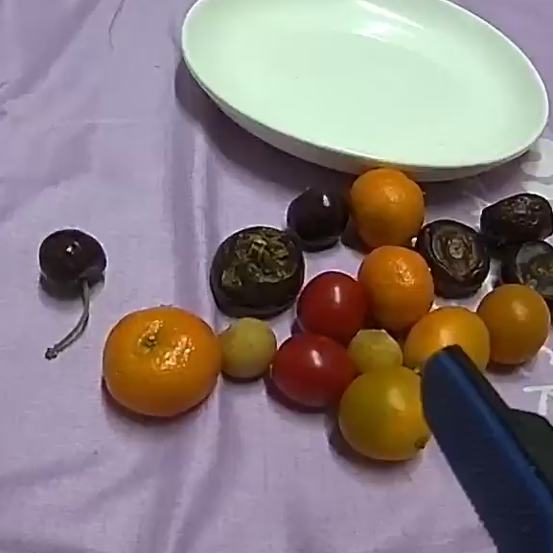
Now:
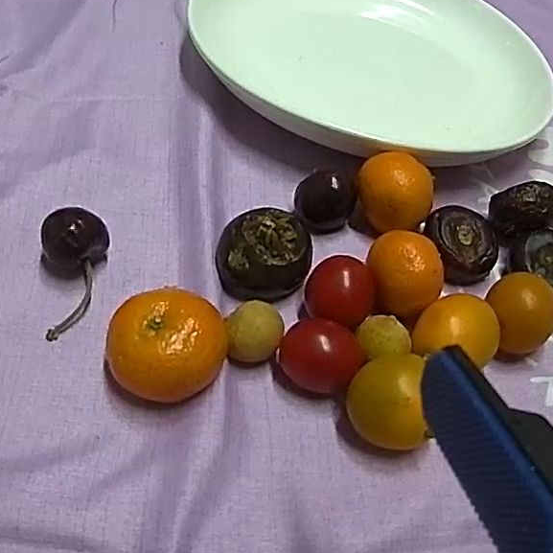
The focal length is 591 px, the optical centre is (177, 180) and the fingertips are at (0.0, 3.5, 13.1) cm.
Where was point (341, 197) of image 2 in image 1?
[333, 215]
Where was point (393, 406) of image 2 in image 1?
[384, 418]
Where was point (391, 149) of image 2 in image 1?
[382, 166]
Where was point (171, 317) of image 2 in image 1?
[165, 334]
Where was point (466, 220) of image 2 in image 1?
[457, 234]
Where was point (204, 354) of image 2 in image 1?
[198, 369]
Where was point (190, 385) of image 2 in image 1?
[184, 400]
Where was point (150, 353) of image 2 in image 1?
[146, 369]
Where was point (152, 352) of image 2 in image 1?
[147, 368]
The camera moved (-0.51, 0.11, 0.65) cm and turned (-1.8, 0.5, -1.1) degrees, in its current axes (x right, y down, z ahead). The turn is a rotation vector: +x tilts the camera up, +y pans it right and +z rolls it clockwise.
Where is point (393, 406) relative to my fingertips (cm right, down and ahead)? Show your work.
Same point in image 1: (384, 418)
Lens distortion: significant, but it mostly cancels in the depth
With the camera's turn undone = (384, 418) rotated by (1.8, -0.5, 1.1) degrees = (371, 400)
Disparity in x = 371 − 393 = -22 px
Pixels from centre = 371 − 177 = 194 px
Depth = (focal length × move right − pixels from centre × move ahead) / disparity = (591 × (-0.51) − 194 × 0.65) / (-22) = (-301.41 − 126.1) / (-22) = -427.51 / (-22) = 19.4 cm
Right of the camera ≈ 7.9 cm
Down from the camera ≈ 8.3 cm
Offset = (right, down, depth) − fingertips = (7.9, 8.3, 19.4) − (0.0, 3.5, 13.1) = (7.9, 4.8, 6.3) cm
Would closing now pinch that exact spot? no
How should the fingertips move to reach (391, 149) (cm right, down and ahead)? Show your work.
Same point in image 1: (382, 166)
Lens distortion: too large to triangulate
Estimated depth ≈ 27.8 cm
Right of the camera ≈ 10.6 cm
Down from the camera ≈ -1.5 cm
Offset = (right, down, depth) − fingertips = (10.6, -1.5, 27.8) − (0.0, 3.5, 13.1) = (10.6, -5.0, 14.7) cm
Would closing now pinch that exact spot? no
